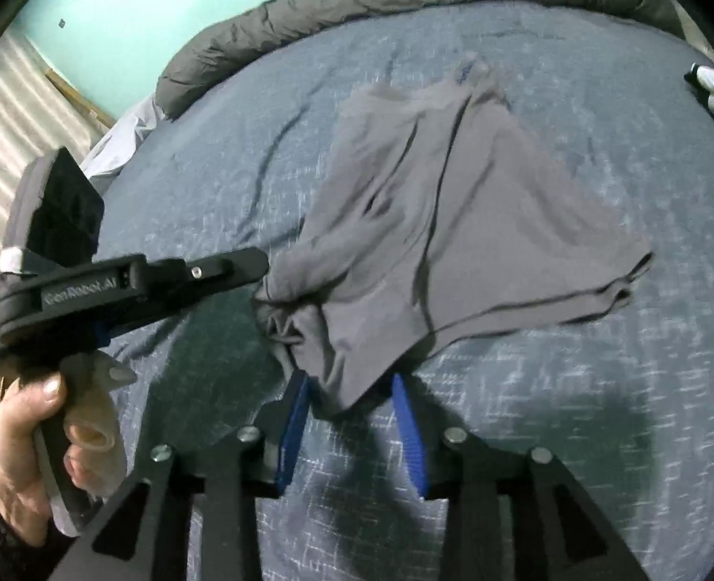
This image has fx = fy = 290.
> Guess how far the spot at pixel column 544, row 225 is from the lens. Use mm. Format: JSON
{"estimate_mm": 139}
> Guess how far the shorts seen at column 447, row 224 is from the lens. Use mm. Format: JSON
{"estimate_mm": 156}
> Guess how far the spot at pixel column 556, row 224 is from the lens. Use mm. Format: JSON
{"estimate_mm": 136}
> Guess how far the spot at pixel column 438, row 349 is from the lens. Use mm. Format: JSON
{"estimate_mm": 129}
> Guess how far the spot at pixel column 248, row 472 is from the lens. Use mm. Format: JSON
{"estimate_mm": 62}
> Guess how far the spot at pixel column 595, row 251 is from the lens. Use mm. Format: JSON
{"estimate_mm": 119}
